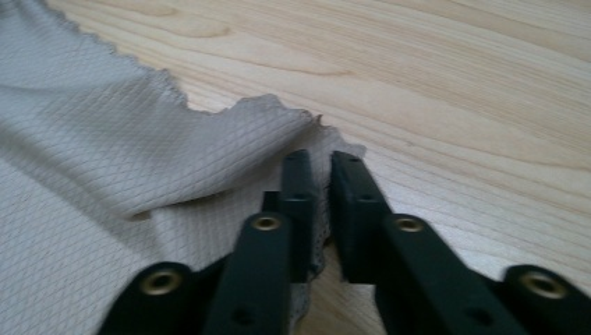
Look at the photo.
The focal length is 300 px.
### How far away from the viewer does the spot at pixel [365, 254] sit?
7.6 cm

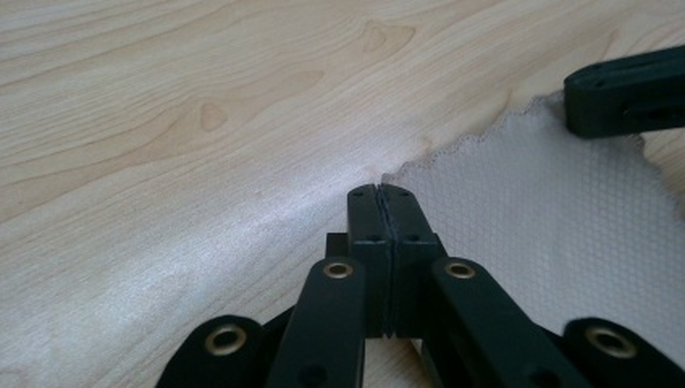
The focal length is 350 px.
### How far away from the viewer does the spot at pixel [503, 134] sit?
14.4 cm

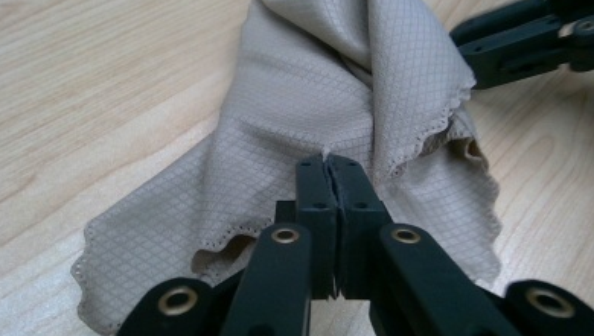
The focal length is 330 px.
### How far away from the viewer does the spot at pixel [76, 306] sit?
9.6 cm

